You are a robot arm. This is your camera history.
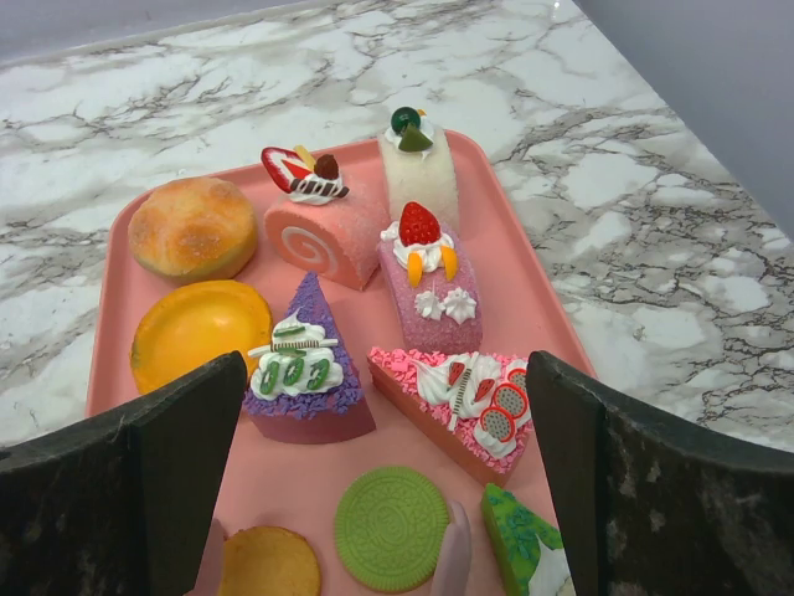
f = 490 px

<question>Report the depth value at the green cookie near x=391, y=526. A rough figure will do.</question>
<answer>19 cm, roughly.</answer>
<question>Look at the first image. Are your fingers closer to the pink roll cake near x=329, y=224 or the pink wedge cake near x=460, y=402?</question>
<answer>The pink wedge cake is nearer.</answer>
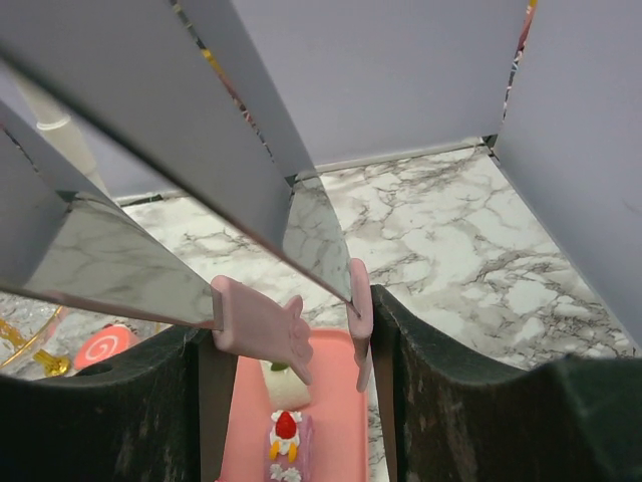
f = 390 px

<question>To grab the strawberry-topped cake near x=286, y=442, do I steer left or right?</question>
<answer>My answer: left.</answer>
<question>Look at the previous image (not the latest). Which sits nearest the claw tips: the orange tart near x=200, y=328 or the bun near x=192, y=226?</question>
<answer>Closer one's the orange tart.</answer>
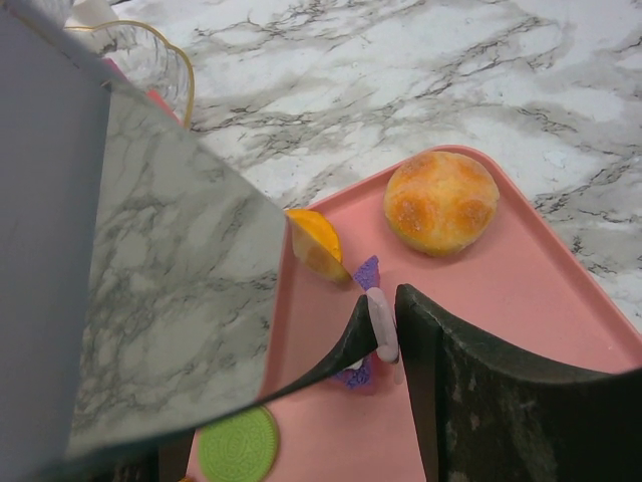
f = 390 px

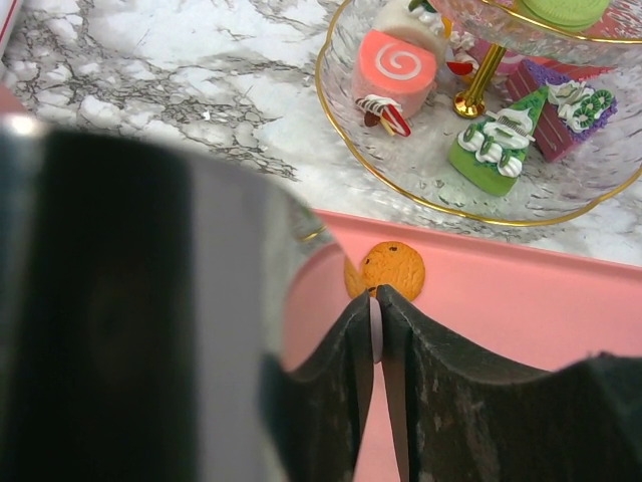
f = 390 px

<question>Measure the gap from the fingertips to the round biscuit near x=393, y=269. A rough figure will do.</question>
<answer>Looks like 11 cm.</answer>
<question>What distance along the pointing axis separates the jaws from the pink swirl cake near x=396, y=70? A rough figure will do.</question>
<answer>The pink swirl cake near x=396, y=70 is 19 cm ahead.</answer>
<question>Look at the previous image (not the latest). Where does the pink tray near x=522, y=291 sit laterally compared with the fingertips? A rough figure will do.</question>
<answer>12 cm to the right to line up with the pink tray near x=522, y=291.</answer>
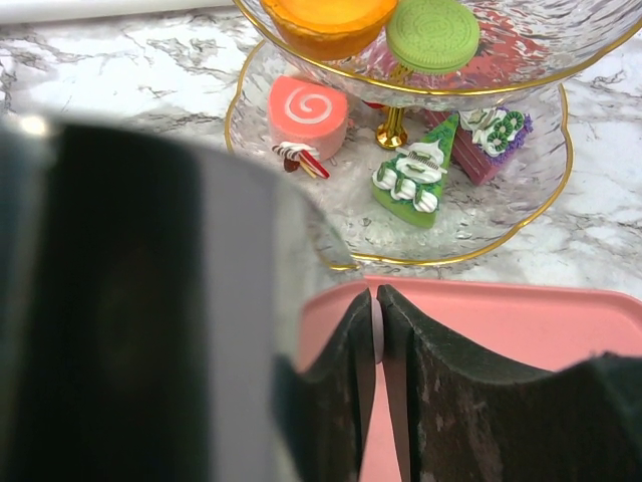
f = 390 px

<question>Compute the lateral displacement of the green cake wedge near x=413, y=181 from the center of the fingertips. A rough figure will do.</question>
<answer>From here, 6 cm to the right.</answer>
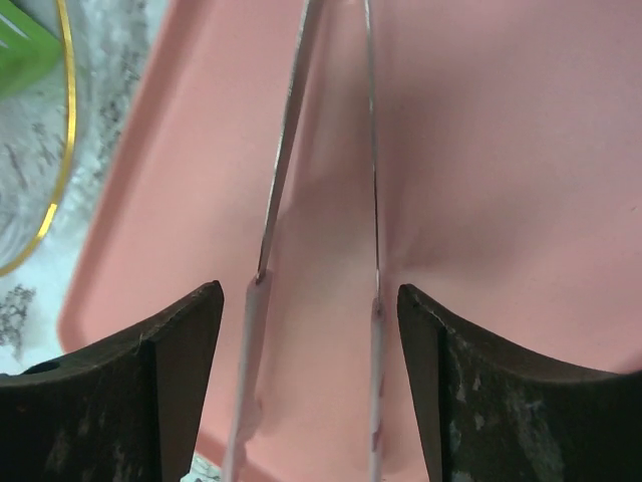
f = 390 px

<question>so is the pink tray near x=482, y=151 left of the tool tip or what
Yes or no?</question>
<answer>No</answer>
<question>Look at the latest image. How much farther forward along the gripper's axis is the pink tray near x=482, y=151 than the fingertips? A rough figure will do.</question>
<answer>3 cm in the pointing direction.</answer>
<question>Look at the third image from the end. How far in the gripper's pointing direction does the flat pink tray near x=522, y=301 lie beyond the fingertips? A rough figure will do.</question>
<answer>5 cm ahead.</answer>
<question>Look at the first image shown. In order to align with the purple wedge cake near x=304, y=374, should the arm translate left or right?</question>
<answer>Confirmed: left.</answer>
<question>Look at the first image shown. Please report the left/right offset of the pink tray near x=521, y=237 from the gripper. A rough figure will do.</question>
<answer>Roughly 7 cm to the right.</answer>
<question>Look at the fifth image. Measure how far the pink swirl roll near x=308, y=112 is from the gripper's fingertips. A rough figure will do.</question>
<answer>The gap is 16 cm.</answer>
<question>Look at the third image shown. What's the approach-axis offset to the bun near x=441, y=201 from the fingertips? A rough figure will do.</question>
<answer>The bun near x=441, y=201: 8 cm.</answer>
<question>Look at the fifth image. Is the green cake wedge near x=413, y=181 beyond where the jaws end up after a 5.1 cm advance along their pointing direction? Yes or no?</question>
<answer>Yes</answer>
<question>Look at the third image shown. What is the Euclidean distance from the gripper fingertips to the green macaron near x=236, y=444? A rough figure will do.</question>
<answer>My estimate: 12 cm.</answer>
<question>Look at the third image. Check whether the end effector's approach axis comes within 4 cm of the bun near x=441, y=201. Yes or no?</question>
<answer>No</answer>
